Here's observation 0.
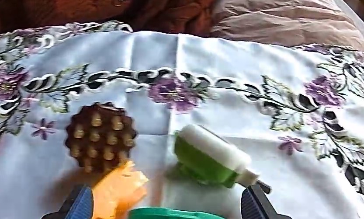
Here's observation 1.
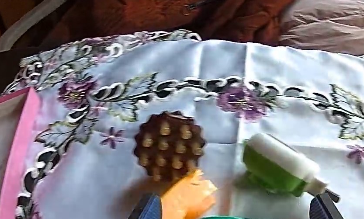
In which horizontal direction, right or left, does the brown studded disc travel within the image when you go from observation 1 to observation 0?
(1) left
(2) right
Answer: 1
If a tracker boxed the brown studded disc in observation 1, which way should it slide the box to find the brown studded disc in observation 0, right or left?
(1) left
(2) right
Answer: 1
